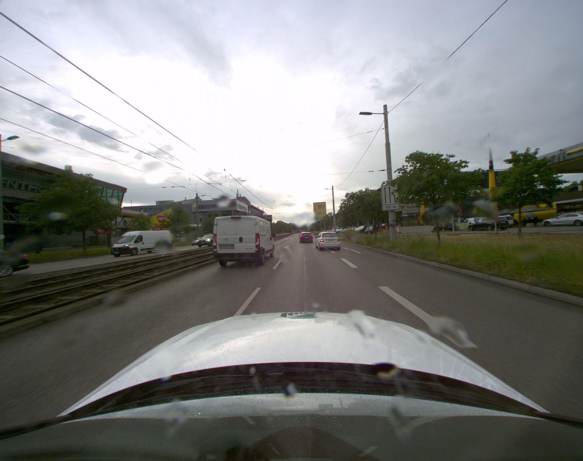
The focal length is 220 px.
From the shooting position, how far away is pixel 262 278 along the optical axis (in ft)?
23.1

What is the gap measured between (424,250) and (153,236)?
83.6 feet

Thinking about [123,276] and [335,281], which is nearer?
[335,281]

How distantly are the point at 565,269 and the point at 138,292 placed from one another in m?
10.4

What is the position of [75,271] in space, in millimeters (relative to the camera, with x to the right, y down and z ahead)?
(-10541, 2002, 10452)

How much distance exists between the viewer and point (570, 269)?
16.2 feet

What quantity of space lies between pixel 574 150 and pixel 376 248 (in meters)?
13.8

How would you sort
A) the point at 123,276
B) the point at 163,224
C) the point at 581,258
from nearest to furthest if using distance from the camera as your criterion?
the point at 581,258 → the point at 123,276 → the point at 163,224

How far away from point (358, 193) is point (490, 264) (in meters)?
15.0

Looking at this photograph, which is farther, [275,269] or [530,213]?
[530,213]

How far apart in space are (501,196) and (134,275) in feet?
72.0

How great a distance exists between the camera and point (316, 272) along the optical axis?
795cm

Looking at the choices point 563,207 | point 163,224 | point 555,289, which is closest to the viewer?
point 555,289

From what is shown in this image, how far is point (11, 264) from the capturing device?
10.3 meters

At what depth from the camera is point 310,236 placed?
27.8 metres

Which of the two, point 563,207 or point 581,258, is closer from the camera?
point 581,258

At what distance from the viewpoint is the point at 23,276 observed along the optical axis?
8.88 m

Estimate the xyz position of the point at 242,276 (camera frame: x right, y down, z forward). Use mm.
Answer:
(-1816, 1588, 7499)

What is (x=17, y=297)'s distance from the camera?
5.90 metres

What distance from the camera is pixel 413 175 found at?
10923mm

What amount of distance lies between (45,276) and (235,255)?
331 inches

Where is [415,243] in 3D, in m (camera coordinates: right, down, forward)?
(7.13, 0.84, 12.91)

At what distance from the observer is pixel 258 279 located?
6.98 m
